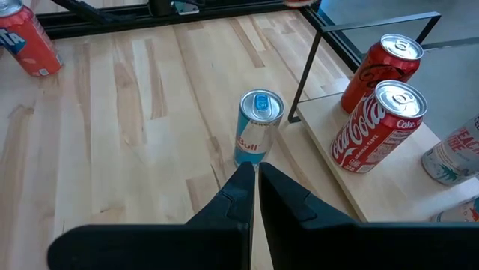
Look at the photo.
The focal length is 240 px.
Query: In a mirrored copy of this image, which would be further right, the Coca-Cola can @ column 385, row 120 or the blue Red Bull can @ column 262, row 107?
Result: the blue Red Bull can
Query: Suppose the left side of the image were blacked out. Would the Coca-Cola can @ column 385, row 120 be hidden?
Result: no
